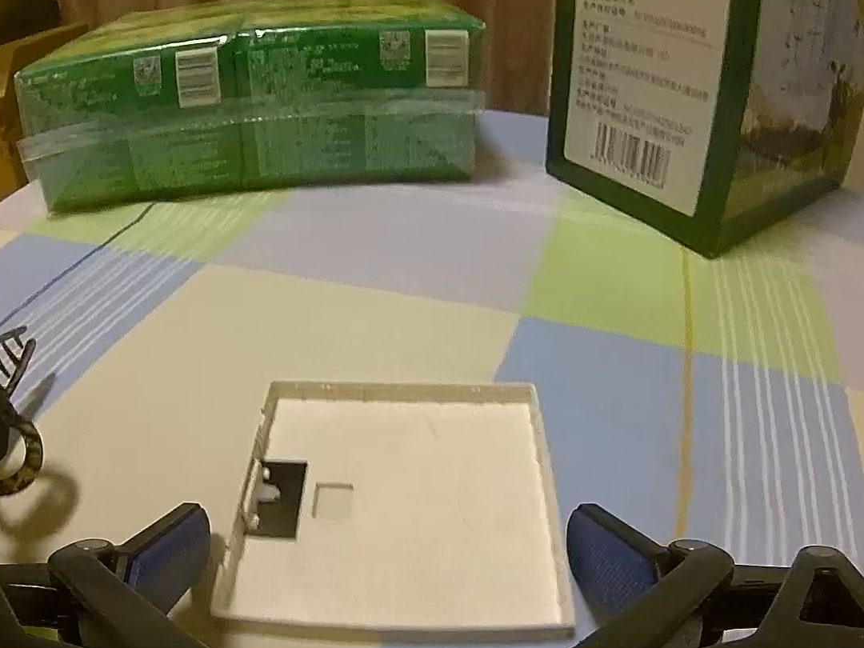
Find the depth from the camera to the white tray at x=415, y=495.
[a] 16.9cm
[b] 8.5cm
[a]
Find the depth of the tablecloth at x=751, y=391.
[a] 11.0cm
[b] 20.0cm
[b]
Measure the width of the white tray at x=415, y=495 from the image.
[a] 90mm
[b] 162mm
[a]
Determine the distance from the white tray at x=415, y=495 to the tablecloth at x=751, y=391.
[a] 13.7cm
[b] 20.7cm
[a]
